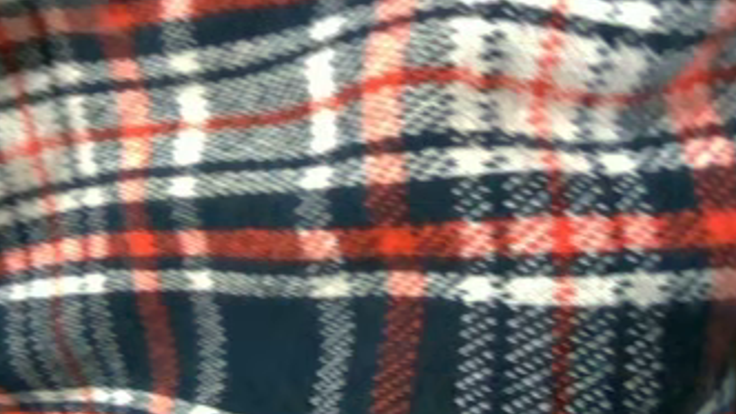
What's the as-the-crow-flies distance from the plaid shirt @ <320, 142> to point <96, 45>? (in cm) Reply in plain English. From the plaid shirt @ <320, 142> to point <96, 45> it is 4.2 centimeters.
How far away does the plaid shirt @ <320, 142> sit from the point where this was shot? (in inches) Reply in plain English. The camera is separated from the plaid shirt @ <320, 142> by 3.8 inches.
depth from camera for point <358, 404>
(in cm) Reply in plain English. Point <358, 404> has a depth from the camera of 9.3 centimeters.
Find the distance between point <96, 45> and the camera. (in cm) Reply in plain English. Point <96, 45> appears at a camera distance of 11.0 centimeters.
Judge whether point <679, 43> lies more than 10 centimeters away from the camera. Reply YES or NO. NO.
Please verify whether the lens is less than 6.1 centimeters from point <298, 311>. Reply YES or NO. NO.
